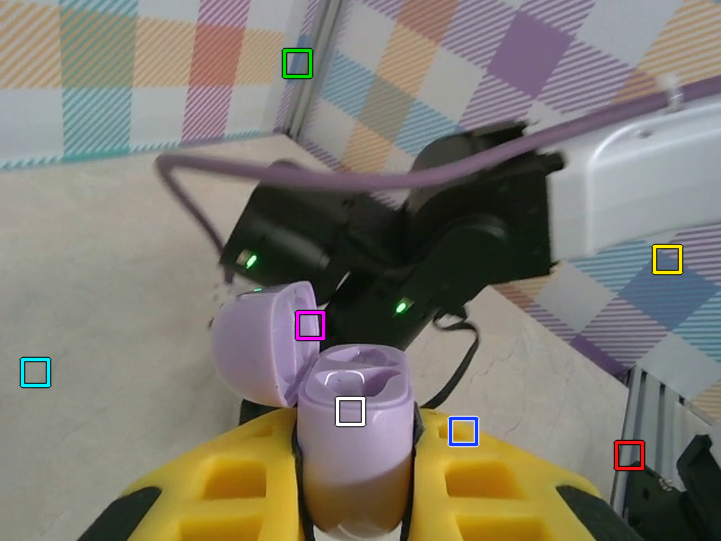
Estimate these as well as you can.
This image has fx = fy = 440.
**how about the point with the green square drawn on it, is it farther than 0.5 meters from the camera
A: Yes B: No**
A

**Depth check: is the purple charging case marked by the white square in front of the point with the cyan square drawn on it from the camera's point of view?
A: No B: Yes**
B

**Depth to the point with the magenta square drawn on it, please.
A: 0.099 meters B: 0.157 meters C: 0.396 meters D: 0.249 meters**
A

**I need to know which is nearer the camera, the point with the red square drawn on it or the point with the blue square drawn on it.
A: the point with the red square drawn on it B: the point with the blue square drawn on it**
B

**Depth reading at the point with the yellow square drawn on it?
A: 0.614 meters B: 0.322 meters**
A

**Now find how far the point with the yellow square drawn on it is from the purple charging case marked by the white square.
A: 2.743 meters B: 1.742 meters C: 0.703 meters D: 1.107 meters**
C

